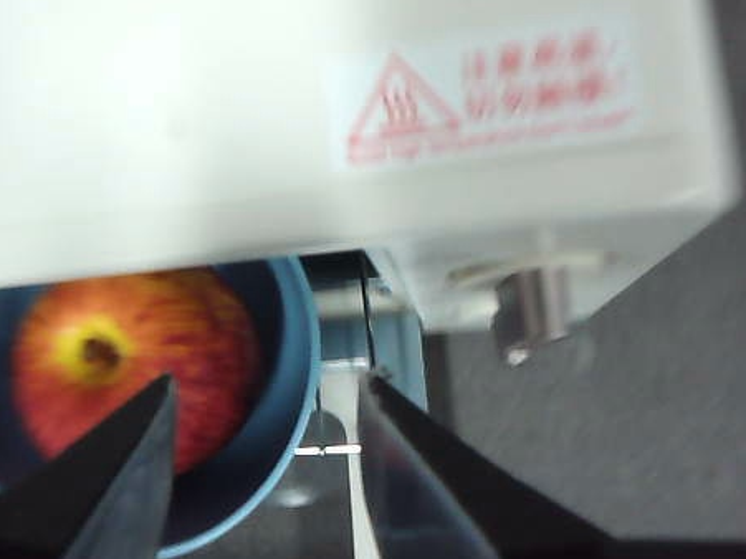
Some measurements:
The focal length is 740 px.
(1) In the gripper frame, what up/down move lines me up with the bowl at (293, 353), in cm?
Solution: Down: 4.4 centimeters
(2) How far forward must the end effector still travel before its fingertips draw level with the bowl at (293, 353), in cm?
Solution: 9.3 centimeters
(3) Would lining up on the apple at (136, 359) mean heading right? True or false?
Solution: False
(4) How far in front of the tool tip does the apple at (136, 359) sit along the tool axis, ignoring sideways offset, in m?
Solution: 0.079 meters
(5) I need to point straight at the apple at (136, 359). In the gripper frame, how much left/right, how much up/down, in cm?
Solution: Left: 4.0 centimeters, down: 3.8 centimeters
